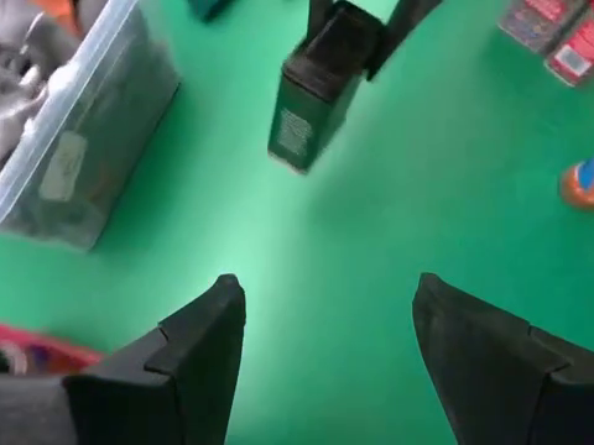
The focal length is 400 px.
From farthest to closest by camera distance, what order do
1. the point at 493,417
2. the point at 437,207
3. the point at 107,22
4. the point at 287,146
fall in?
the point at 437,207 → the point at 107,22 → the point at 287,146 → the point at 493,417

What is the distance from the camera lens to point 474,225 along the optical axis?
376mm

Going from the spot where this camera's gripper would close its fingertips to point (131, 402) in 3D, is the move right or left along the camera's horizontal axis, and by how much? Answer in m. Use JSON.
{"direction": "left", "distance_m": 0.028}

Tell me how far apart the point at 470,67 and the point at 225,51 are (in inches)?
10.29

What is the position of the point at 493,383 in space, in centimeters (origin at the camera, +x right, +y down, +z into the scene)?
(3.5, 2.9, 7.1)

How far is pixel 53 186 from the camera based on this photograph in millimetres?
279

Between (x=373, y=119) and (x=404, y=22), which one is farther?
(x=373, y=119)

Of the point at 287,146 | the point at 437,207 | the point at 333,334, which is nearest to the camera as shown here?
the point at 287,146

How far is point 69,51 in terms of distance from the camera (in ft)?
0.892

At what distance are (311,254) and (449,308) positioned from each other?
0.938 ft

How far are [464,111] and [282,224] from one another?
0.220 meters

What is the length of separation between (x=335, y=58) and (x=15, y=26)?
0.728 ft

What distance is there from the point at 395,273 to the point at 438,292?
0.917 ft

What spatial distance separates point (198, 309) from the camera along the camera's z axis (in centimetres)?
8.1

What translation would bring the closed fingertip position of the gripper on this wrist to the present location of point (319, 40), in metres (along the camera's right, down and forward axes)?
(0.002, -0.106, 0.079)

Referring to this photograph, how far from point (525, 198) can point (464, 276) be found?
0.100m

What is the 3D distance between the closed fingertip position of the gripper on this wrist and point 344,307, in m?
0.255

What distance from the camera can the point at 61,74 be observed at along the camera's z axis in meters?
0.254

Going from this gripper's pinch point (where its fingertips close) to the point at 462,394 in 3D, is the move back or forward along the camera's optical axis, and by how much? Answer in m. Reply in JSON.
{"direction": "back", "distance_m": 0.028}

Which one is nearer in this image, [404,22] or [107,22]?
[404,22]

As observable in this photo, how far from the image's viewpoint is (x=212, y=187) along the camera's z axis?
0.388 m

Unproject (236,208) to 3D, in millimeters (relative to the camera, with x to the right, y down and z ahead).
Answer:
(-57, -14, 382)

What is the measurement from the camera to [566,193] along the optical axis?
376 millimetres

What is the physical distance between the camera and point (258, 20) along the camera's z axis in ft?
1.452

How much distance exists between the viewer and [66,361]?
0.295 m

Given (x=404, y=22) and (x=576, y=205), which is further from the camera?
(x=576, y=205)

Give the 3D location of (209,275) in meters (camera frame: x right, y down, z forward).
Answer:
(-0.080, 0.048, 0.365)
